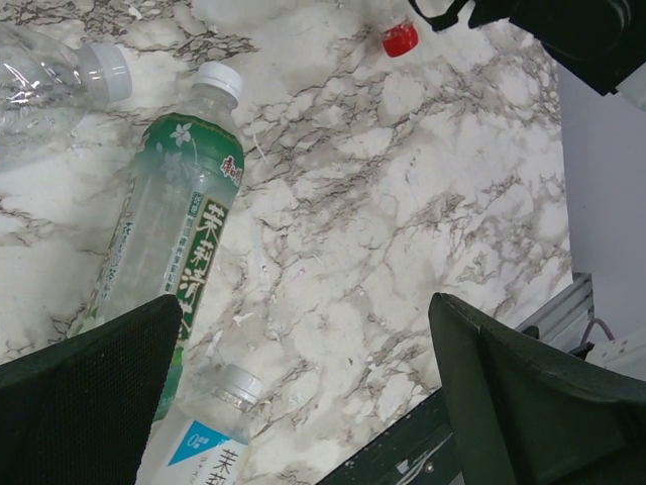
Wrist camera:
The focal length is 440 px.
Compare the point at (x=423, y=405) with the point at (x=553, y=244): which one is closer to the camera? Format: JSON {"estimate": "point at (x=423, y=405)"}
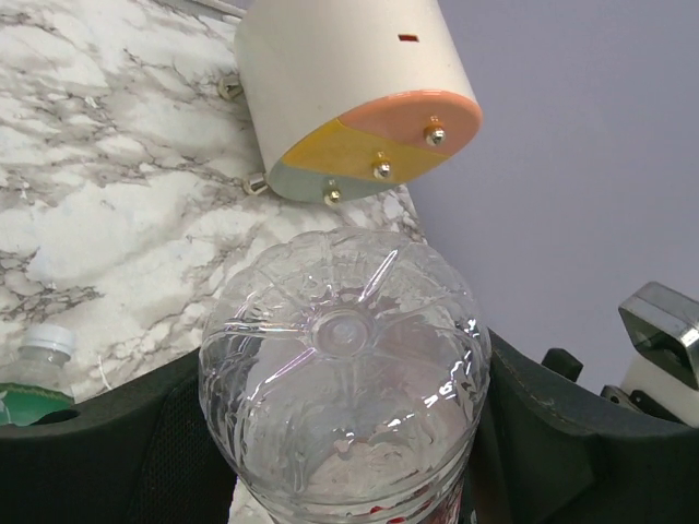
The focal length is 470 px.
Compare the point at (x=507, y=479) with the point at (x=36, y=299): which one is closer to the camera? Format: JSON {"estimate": "point at (x=507, y=479)"}
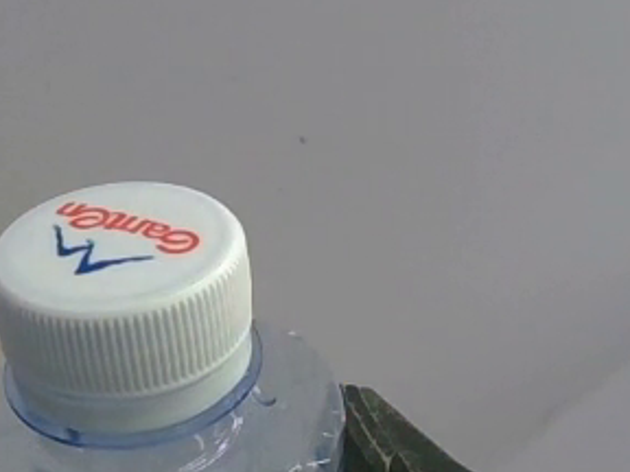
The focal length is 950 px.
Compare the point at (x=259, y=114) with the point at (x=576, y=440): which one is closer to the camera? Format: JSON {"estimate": "point at (x=259, y=114)"}
